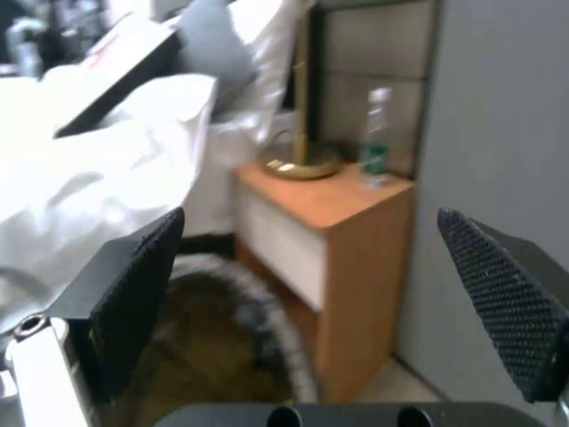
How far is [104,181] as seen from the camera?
0.565m

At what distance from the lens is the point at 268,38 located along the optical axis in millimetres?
781

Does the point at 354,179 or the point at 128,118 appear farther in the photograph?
the point at 354,179

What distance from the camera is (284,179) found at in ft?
2.352

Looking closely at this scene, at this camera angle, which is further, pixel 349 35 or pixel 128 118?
pixel 349 35

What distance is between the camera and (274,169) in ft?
2.349

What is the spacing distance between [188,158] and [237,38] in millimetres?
303

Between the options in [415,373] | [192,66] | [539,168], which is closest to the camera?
[539,168]

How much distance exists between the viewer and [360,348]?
736mm

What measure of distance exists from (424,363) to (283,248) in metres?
0.503

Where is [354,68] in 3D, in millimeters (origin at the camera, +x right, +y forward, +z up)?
(190, 777, 293)

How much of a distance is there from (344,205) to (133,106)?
0.457m

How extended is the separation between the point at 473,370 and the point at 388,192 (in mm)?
390

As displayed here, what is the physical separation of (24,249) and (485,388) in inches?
38.72

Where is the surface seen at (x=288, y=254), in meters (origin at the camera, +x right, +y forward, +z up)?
(0.010, 0.641, -0.068)

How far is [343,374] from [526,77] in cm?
58.3

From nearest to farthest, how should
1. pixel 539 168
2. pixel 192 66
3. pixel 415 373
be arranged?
pixel 539 168 → pixel 192 66 → pixel 415 373

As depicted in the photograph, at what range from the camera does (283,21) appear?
0.789m

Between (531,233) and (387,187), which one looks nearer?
(531,233)

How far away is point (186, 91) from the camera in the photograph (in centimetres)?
59.8

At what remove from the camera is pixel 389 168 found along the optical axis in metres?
0.768

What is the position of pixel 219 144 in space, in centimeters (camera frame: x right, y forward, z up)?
(-16.6, 73.9, 13.2)

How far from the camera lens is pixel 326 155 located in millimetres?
772
